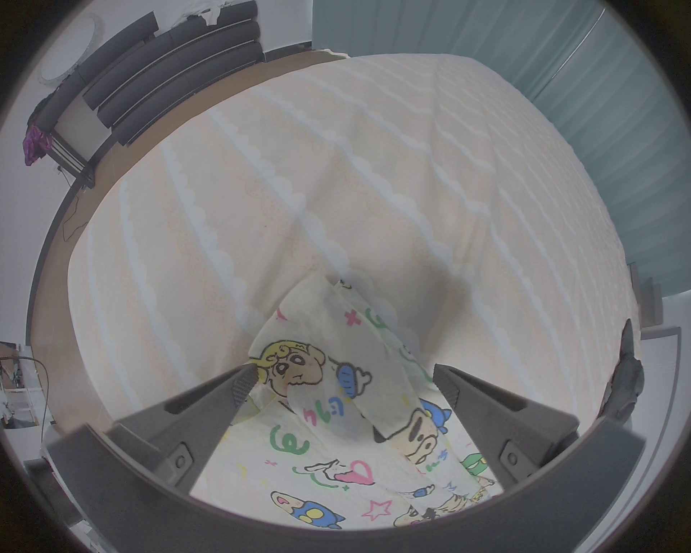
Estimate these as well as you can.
Of point (242, 371) and point (310, 192), the one in front from the camera's view is point (242, 371).
Between point (217, 163) and point (349, 422), the one lying at greater depth is point (217, 163).
A string stretched from point (217, 163) to point (286, 302) would measure 0.17 meters.
